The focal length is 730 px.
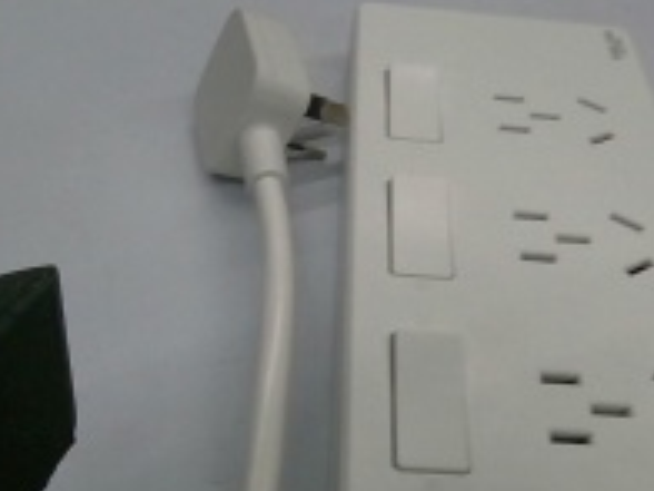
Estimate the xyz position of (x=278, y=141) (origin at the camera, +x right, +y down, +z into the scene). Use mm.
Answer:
(-12, -26, 185)

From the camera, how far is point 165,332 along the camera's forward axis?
0.172 meters

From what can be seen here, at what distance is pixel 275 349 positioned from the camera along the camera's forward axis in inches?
5.74

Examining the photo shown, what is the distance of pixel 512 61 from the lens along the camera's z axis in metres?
0.211

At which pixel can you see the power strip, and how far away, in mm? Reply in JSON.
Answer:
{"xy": [528, 325], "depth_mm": 149}

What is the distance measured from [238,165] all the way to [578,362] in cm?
10.0

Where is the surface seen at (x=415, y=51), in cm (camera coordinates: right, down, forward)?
(2.6, -5.5, 21.1)

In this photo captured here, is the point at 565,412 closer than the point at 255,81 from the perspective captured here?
Yes

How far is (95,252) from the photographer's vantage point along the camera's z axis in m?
0.186

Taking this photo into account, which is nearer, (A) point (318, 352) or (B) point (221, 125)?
(A) point (318, 352)

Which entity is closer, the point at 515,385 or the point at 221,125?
the point at 515,385

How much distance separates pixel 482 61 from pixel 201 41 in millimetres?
96

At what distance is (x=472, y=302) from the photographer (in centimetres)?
15.2

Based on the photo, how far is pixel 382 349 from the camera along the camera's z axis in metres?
0.142

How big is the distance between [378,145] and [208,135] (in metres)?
0.050

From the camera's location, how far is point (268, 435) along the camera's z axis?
5.34 inches

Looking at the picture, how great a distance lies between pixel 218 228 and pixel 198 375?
0.148ft

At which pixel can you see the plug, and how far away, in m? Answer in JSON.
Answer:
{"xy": [258, 98], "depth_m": 0.183}

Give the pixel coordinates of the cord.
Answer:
[268,392]

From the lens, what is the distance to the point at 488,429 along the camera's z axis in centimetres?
13.2
